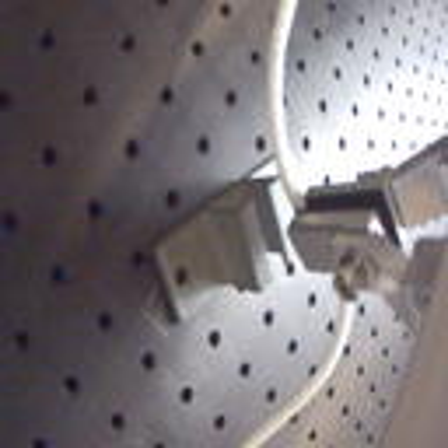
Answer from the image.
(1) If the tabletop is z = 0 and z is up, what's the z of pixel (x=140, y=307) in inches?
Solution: 0.0 inches.
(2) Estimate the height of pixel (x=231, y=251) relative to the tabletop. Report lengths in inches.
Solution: 0.6 inches.
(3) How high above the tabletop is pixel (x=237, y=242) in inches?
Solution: 0.9 inches.
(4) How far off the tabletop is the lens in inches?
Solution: 5.7 inches.
